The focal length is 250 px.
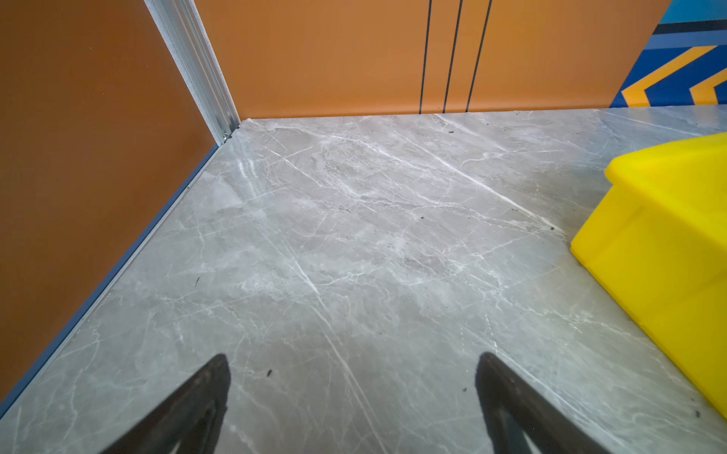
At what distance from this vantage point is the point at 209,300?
206 mm

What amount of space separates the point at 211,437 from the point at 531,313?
19.4 centimetres

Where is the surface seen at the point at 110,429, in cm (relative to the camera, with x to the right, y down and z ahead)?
(-14.9, 11.8, 15.4)

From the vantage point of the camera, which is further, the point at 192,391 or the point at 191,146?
the point at 191,146

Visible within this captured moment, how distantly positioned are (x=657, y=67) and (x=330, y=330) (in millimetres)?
527

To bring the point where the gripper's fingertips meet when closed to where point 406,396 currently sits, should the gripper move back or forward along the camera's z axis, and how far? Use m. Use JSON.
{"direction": "forward", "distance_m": 0.059}

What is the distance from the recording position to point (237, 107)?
1.429 feet

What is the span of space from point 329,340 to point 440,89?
1.229 ft

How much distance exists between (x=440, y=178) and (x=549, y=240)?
0.377 ft

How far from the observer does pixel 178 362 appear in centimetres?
17.7

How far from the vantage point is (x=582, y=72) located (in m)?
0.358

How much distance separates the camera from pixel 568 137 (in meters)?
0.311

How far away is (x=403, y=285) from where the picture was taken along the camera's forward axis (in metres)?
0.202

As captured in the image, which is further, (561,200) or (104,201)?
(104,201)

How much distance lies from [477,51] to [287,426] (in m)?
0.443

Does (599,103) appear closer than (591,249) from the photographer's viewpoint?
No

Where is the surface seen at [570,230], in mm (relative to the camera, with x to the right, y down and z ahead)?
(186, 6, 221)

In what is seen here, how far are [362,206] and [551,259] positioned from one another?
6.58 inches

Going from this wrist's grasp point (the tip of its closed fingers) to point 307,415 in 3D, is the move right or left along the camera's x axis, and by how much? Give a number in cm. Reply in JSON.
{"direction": "left", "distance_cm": 2.8}

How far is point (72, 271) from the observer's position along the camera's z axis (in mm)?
249

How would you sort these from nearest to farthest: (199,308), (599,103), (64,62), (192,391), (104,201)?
(192,391) → (199,308) → (64,62) → (104,201) → (599,103)

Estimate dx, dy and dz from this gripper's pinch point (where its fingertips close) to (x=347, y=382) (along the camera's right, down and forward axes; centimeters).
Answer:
(-0.5, 4.3, 6.7)

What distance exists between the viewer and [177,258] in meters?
0.238

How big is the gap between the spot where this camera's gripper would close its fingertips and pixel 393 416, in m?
0.079

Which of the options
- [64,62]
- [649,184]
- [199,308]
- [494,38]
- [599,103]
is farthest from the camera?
[599,103]

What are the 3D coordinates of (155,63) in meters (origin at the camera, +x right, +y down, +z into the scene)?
(-0.260, -0.193, 0.330)

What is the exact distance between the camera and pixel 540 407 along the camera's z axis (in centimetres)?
6.8
